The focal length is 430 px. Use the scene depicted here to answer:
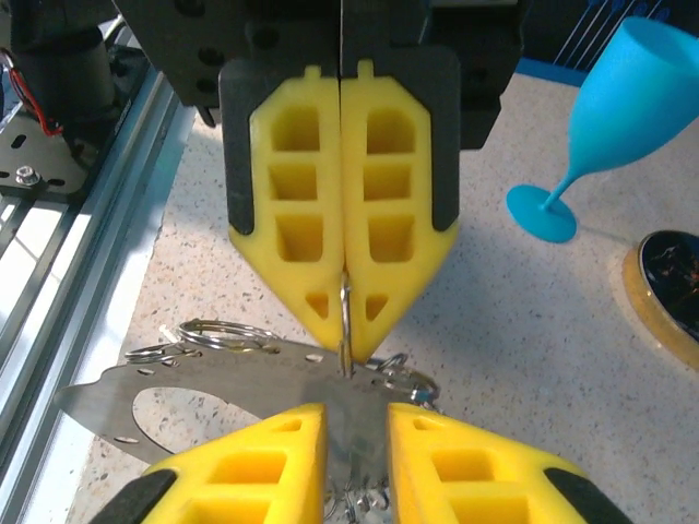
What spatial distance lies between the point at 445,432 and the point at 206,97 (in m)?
0.110

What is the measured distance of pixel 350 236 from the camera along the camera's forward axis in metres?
0.093

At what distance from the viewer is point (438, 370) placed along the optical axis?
0.291 metres

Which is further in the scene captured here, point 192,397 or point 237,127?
point 192,397

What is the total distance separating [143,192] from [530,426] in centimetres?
33.4

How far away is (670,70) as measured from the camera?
0.265m

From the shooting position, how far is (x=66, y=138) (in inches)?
12.77

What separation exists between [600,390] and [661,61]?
22.5 centimetres

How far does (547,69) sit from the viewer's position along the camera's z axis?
637mm

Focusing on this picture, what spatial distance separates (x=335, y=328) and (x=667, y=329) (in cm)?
36.4

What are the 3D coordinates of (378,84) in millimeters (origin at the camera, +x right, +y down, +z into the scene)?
(6, -39, 92)

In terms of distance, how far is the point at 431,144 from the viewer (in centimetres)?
9.3

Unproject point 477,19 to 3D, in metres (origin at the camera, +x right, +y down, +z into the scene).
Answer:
(0.034, -0.067, 0.114)

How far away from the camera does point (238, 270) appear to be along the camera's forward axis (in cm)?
30.1

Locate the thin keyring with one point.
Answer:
(345, 328)

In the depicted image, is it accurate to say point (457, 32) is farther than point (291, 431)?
Yes

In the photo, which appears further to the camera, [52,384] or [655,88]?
[655,88]

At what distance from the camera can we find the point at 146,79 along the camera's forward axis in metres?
0.405
